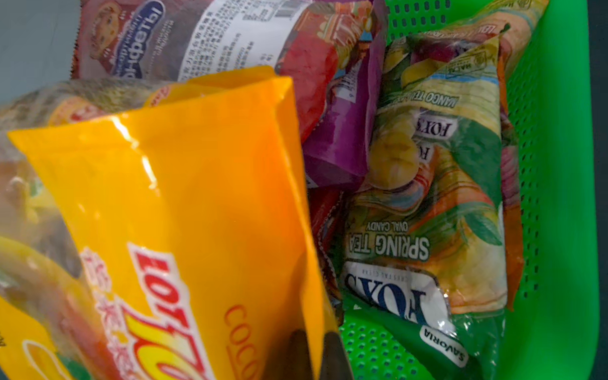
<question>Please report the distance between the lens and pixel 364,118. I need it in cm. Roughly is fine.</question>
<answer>20 cm</answer>
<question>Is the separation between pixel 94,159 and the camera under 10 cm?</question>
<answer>Yes</answer>
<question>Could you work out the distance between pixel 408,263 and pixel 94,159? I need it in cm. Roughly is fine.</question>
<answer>15 cm</answer>
